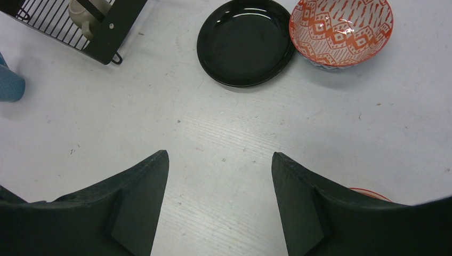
- The patterned bowl at (341, 29) to the right of fingertips? Write 1 for yes and 0 for no.
- 1
- Is the black plate at (245, 46) positioned right of where the gripper is? Write 1 for yes and 0 for no.
- 1
